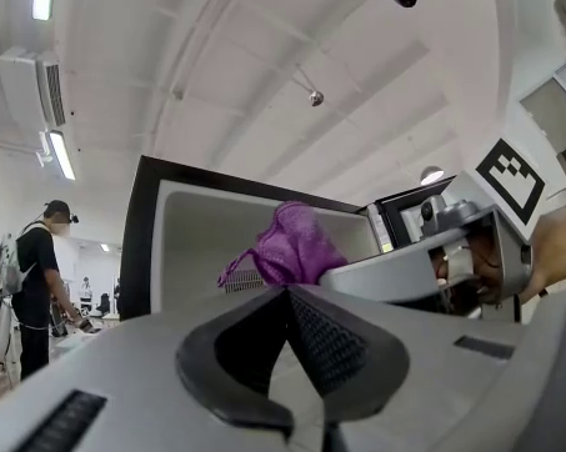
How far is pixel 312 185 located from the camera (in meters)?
5.012

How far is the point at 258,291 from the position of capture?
0.108 metres

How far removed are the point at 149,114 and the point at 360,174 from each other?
15.935ft

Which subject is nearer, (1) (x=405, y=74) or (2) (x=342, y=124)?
(1) (x=405, y=74)

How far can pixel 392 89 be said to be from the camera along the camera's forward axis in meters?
2.444

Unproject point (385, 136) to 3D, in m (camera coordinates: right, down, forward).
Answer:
(2.330, -1.932, 3.587)

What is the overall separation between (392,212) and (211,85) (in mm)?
2976

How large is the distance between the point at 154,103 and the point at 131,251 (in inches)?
127.39

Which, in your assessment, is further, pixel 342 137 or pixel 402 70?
pixel 342 137

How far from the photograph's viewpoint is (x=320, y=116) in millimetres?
2993

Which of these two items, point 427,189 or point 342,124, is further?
point 342,124

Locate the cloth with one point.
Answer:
(296, 247)

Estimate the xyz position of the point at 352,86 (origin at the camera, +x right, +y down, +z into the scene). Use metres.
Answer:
(1.175, -2.246, 2.441)

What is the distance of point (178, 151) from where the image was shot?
10.890 ft

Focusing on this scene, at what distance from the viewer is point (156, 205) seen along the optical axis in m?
0.157

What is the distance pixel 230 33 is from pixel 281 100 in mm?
1300

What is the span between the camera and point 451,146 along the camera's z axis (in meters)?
3.539

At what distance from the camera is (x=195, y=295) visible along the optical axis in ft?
1.090
